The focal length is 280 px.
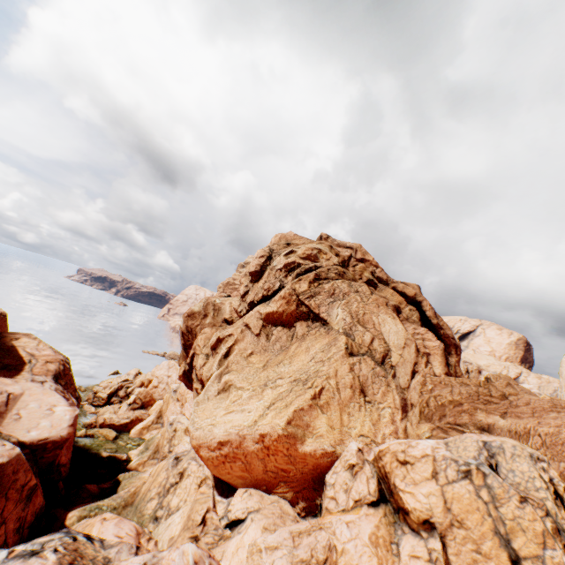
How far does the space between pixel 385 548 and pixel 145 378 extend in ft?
180

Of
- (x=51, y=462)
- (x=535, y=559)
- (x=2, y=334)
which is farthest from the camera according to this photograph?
(x=2, y=334)

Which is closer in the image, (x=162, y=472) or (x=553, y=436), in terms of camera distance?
(x=553, y=436)

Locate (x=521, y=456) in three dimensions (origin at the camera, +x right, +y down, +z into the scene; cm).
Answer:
(1389, 1015, 1644)

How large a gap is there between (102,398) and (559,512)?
60399 mm

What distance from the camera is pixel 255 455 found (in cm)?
2027

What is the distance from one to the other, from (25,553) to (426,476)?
18.4 m

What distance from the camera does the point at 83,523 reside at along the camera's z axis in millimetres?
20078

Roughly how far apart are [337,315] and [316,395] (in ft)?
28.5

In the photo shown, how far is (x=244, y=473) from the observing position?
67.4ft

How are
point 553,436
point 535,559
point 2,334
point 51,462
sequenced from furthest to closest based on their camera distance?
point 2,334 → point 51,462 → point 553,436 → point 535,559

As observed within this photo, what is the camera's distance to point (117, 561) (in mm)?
10242

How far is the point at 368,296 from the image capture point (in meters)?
30.4

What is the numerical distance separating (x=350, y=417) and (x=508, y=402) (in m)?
13.0

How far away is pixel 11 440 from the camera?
805 inches

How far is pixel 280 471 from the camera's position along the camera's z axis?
20.5 meters

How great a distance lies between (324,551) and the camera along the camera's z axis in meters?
14.2

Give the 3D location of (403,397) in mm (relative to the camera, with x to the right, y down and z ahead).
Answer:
(10668, 10125, 24828)

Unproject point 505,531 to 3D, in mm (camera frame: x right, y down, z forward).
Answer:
(11072, 12343, 14031)

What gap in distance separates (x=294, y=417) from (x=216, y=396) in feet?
23.1

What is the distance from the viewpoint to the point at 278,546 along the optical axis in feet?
48.8

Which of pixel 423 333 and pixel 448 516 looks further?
pixel 423 333
